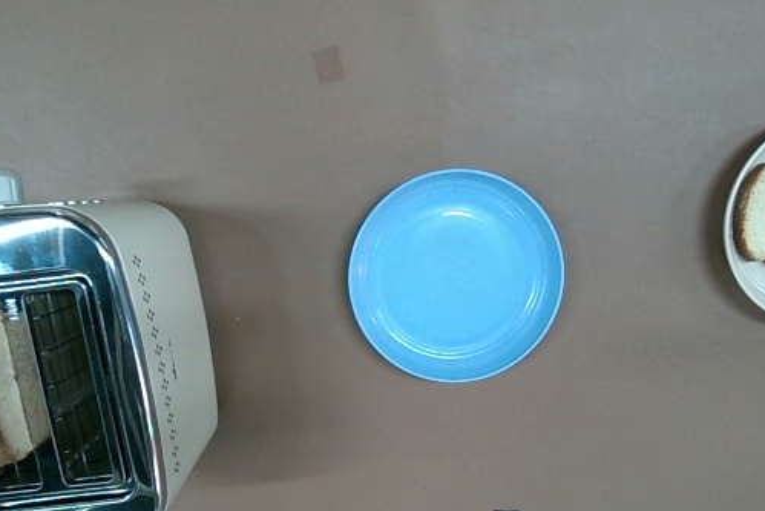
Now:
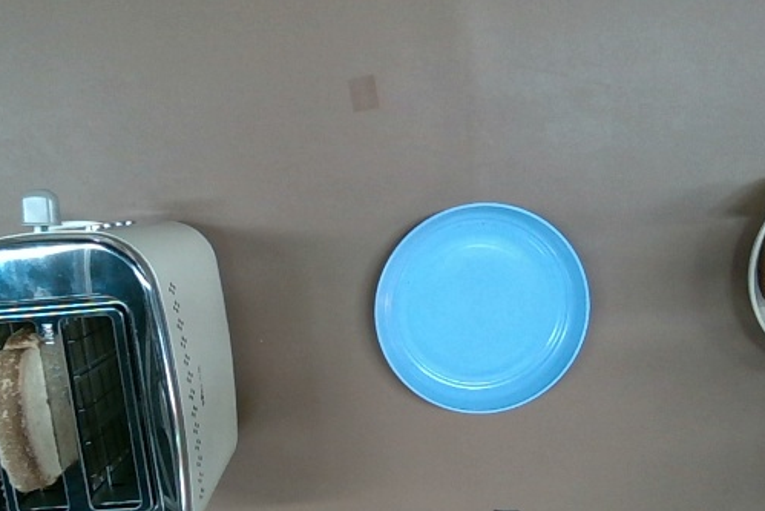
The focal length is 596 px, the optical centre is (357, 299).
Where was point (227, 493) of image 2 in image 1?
[209, 471]
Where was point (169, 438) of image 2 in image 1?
[139, 409]
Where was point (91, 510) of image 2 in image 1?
[64, 485]
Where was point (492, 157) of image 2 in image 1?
[461, 123]
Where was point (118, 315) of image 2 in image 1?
[81, 287]
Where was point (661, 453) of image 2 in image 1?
[644, 416]
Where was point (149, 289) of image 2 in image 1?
[111, 261]
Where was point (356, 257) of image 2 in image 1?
[328, 230]
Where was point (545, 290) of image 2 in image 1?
[519, 256]
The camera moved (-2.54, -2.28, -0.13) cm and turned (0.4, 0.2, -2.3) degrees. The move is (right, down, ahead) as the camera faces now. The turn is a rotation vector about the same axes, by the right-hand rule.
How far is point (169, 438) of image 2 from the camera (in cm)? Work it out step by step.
In image 1: (139, 409)
Lens distortion: small
Without the rotation = (139, 409) rotated by (-0.4, -0.2, 2.3) degrees = (132, 405)
Shift in x = 132 - 169 = -37 px
Pixels from centre = 132 - 357 = -225 px
Depth = (focal length * move right - pixels from centre * move ahead) / shift = (596 * (-2.54) - (-225) * (-0.13)) / (-37) = (-1513.84 - 29.25) / (-37) = -1543.09 / (-37) = 41.7 cm
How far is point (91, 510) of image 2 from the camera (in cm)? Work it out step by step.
In image 1: (64, 485)
Lens distortion: small
Without the rotation = (64, 485) rotated by (-0.4, -0.2, 2.3) degrees = (53, 478)
Shift in x = 53 - 91 = -38 px
Pixels from centre = 53 - 357 = -304 px
Depth = (focal length * move right - pixels from centre * move ahead) / shift = (596 * (-2.54) - (-304) * (-0.13)) / (-38) = (-1513.84 - 39.52) / (-38) = -1553.36 / (-38) = 40.9 cm
